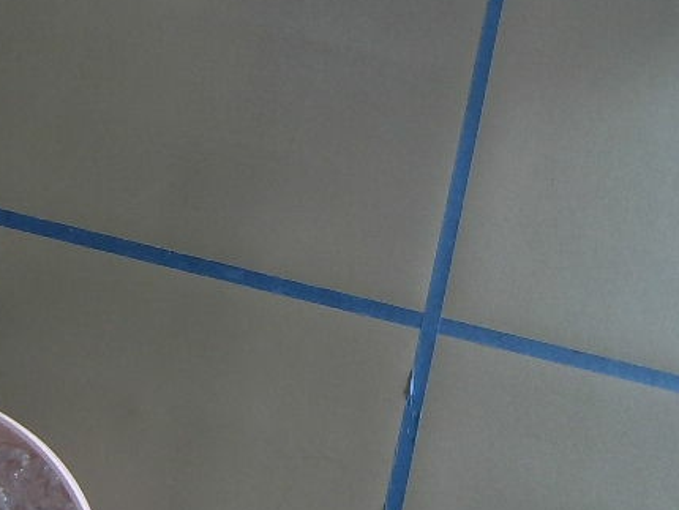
depth of the spot at pixel x=569, y=185
Answer: I'd estimate 47.0 cm.
Quick one: depth of the spot at pixel x=337, y=300?
Answer: It's 44.0 cm away.
How much distance separates the camera from the spot at pixel x=142, y=136?
Answer: 44.1 cm, roughly.
Can you measure the spot at pixel x=337, y=300 to the spot at pixel x=502, y=213?
Answer: Approximately 11.7 cm.
